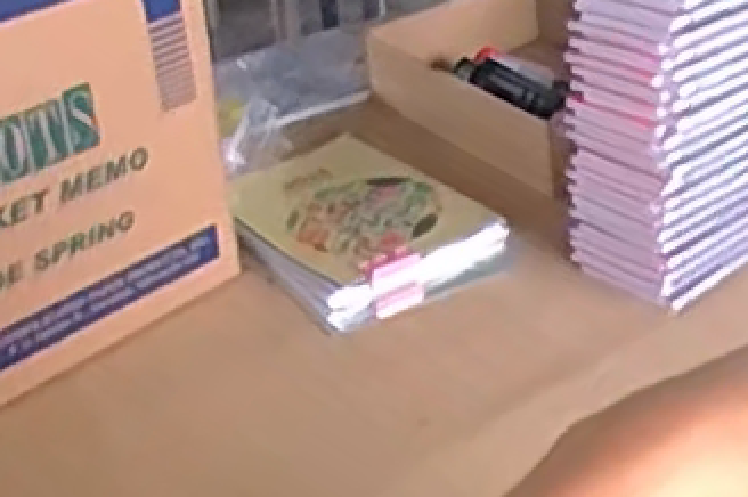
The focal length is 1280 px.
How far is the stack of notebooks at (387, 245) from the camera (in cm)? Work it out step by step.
Edges: (231, 189), (506, 250)
Real span ≈ 21.8 cm
Span in the image = √((506 - 231)² + (250 - 189)²) = 282 px
Depth = focal length × real span / span in the image = 1280 × 21.8 / 282 = 99.0 cm
